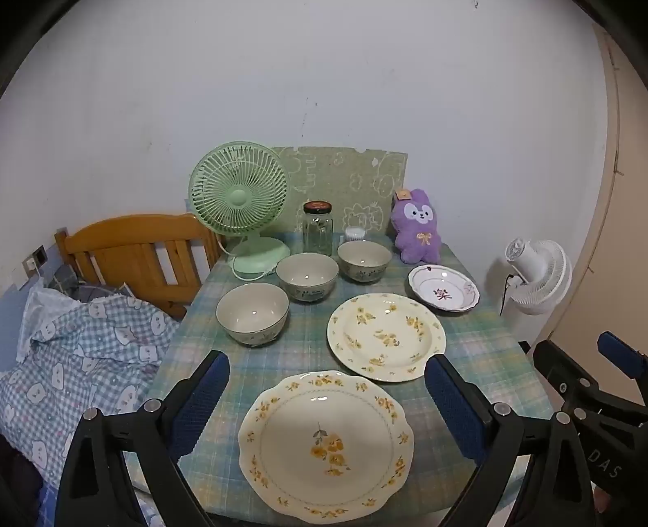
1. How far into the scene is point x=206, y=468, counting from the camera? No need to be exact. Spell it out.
Twenty-two centimetres
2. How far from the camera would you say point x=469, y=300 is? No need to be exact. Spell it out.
Forty-eight centimetres
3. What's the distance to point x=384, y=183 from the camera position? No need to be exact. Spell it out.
Seventy centimetres
